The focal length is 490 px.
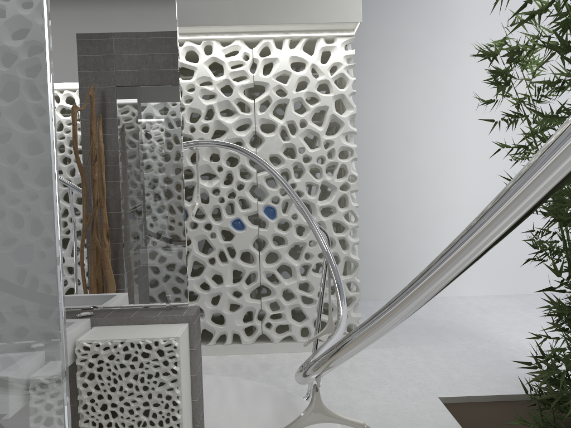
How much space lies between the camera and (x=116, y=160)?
261 cm

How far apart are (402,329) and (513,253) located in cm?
268

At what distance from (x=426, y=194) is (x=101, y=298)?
18.1 ft

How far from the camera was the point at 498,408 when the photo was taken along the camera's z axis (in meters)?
3.68

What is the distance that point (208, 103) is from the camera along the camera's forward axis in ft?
15.9

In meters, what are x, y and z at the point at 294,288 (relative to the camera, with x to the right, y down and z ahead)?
(0.09, 0.74, 4.93)

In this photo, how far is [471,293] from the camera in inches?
286

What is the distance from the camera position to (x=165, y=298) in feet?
8.66

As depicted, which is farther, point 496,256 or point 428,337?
point 496,256

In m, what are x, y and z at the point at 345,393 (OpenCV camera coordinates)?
(0.48, 1.42, 3.93)

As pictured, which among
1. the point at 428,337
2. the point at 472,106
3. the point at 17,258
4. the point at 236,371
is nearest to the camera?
the point at 17,258

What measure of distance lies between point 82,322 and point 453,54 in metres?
6.44

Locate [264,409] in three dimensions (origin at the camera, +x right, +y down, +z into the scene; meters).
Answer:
(-0.14, 1.32, 3.33)

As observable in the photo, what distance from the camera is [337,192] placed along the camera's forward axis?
489cm

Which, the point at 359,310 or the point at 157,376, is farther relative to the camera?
the point at 359,310

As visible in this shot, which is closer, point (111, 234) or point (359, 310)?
point (111, 234)

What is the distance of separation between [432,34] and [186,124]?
4.18m

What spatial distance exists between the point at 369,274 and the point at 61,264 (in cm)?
650

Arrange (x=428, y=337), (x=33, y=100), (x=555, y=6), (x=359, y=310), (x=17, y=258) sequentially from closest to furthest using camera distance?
(x=17, y=258), (x=33, y=100), (x=555, y=6), (x=428, y=337), (x=359, y=310)

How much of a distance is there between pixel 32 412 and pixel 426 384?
146 inches

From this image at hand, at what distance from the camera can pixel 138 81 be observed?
8.52 ft

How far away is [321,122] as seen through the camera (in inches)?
200

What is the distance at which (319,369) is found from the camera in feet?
5.18
